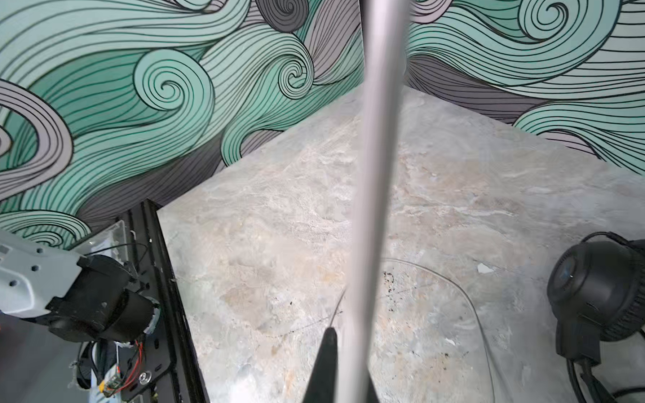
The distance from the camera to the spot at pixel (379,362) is 310 mm.
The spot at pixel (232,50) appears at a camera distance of 572 mm.
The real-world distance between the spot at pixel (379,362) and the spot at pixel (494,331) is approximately 151 mm.
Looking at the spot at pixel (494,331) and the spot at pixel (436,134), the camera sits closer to the spot at pixel (494,331).
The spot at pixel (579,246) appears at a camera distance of 266 mm.
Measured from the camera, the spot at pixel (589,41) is 361 mm away.
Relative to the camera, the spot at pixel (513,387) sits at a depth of 262 mm.
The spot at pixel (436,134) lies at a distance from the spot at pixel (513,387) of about 442 mm.
